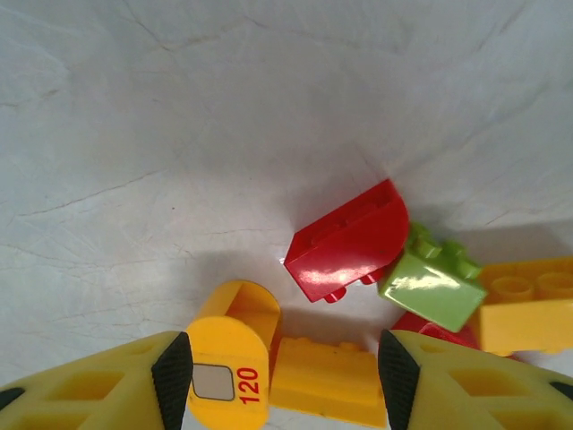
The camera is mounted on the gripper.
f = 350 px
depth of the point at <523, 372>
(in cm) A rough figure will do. 7 cm
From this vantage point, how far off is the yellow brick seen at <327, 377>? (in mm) 145 mm
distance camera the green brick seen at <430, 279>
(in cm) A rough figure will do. 12 cm
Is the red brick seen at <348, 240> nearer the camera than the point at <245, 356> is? yes
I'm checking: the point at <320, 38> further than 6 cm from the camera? yes
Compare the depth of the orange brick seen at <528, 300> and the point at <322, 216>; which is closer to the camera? the orange brick seen at <528, 300>
